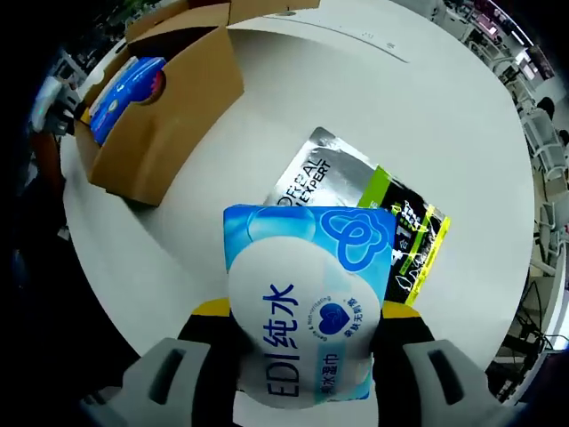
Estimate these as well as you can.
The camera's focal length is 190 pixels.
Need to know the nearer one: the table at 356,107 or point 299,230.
I'd say point 299,230.
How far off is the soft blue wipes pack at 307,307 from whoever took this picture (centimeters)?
About 7.0 cm from the camera.
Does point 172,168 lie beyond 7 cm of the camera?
Yes
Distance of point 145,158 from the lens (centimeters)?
Roughly 10.7 cm.
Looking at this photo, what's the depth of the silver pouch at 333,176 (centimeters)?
Approximately 14.9 cm.
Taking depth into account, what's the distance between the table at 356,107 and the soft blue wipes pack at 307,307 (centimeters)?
approx 18.6 cm
